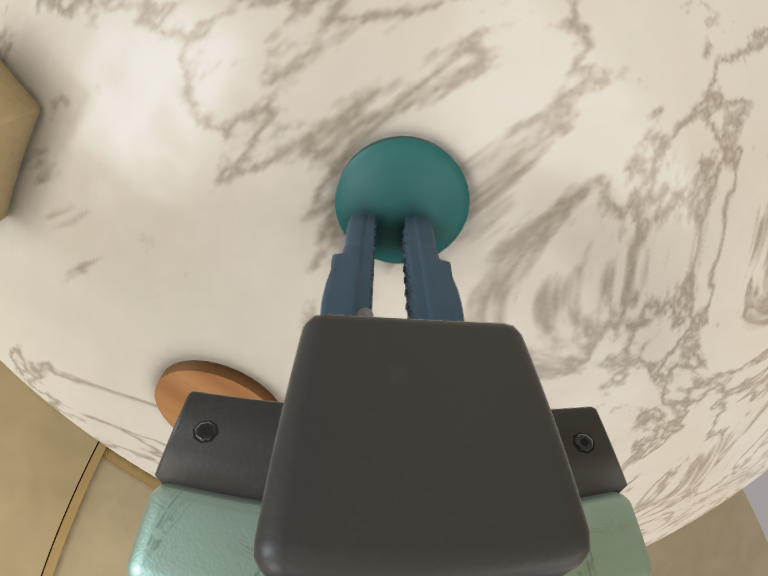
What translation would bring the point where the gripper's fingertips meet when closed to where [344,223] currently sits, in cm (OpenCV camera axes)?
(-2.0, -0.4, -0.2)

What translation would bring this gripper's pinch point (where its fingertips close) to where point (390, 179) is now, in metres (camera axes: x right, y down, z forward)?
(0.000, -0.021, -0.013)

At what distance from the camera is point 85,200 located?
16.0cm

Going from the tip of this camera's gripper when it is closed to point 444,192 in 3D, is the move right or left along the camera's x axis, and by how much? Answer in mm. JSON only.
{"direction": "right", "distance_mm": 24}

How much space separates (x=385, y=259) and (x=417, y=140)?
0.188 feet

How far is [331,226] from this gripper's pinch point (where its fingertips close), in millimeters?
29

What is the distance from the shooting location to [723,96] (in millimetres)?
127

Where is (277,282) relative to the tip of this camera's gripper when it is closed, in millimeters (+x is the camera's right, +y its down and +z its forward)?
(-58, 22, 25)

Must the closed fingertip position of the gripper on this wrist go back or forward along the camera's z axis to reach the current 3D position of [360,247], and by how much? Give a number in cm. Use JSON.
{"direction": "back", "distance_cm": 3.3}

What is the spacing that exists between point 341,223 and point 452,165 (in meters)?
0.055

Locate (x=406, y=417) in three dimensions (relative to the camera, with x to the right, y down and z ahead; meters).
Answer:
(0.002, 0.013, 0.037)

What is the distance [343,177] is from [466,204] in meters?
0.055

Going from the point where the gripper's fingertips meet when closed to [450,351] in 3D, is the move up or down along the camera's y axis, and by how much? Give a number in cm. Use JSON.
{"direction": "down", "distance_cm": 3.3}

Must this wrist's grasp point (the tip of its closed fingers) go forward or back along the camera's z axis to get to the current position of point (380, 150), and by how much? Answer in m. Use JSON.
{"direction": "back", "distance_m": 0.020}

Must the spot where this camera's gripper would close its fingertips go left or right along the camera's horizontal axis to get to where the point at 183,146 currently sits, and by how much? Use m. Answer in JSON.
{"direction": "left", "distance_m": 0.096}

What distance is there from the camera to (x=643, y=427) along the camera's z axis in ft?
0.932

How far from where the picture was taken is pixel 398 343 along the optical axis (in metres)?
0.047

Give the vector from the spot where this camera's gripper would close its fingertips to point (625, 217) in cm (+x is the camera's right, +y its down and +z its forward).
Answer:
(12.7, -1.3, 0.4)

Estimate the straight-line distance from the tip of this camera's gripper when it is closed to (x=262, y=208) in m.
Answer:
0.061

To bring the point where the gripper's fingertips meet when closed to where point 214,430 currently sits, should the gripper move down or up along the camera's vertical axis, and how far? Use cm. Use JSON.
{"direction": "down", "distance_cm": 4.9}
